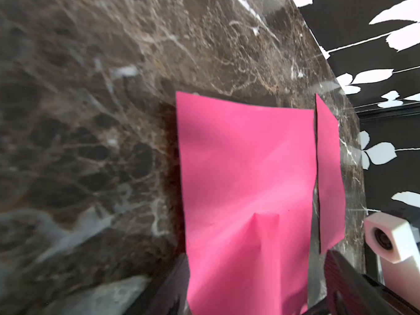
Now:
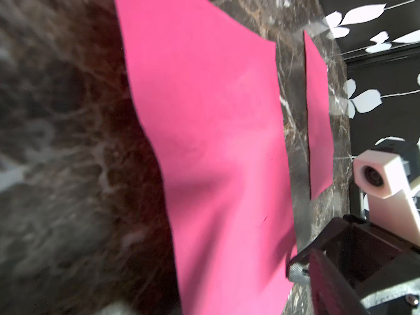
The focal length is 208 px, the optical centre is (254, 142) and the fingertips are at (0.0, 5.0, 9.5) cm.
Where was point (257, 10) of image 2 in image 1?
[275, 85]
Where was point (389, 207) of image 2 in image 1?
[401, 272]
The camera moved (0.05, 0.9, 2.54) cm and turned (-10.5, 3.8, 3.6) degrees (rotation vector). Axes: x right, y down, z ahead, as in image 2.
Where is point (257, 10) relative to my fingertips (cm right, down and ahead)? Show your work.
Match in image 1: (275, 85)
Lens distortion: small, but non-square pixels can throw off triangulation
Depth ≈ 16.4 cm
Right of the camera ≈ 0.3 cm
Down from the camera ≈ -9.7 cm
Offset = (right, down, depth) - fingertips = (0.3, -9.7, 16.4) - (0.0, 5.0, 9.5) = (0.3, -14.7, 6.9) cm
Would the fingertips close on that exact spot? no
